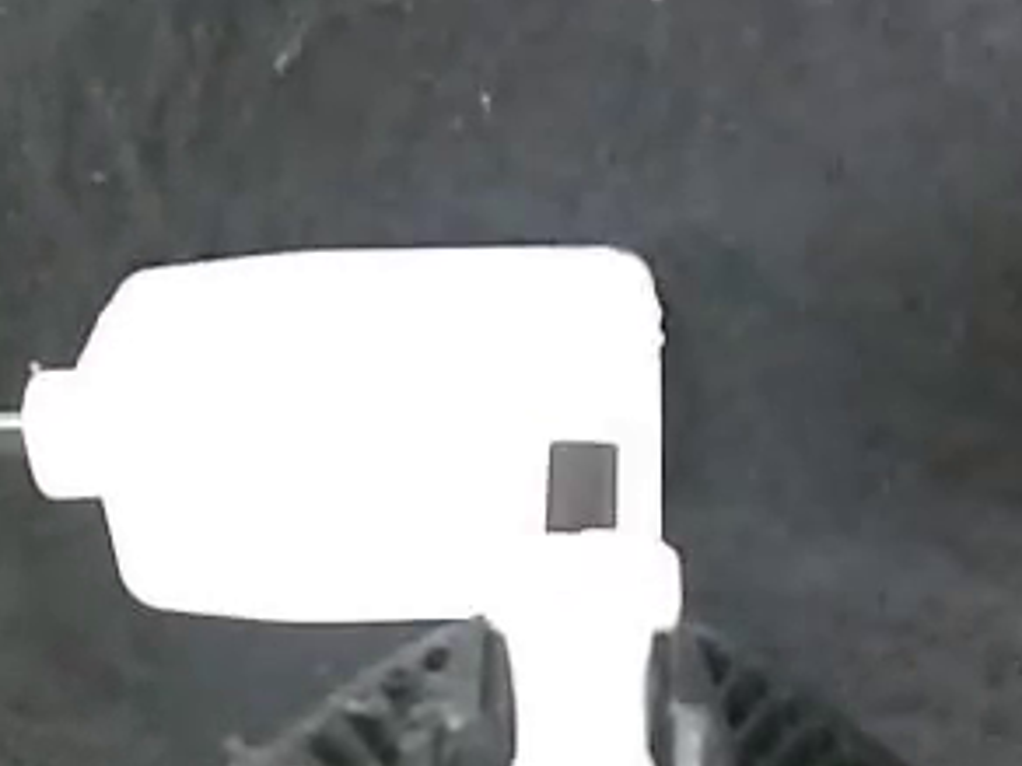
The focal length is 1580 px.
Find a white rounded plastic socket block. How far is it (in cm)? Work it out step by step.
Location: (316, 435)
Edge pixels: (26, 435), (659, 435)
Span in the image = 659 - 26 = 633 px
True span ~ 5.6 cm
Depth = focal length * true span / span in the image = 1580 * 5.6 / 633 = 14.0 cm
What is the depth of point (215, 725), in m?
0.175
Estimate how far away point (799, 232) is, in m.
0.138
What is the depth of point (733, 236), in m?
0.139
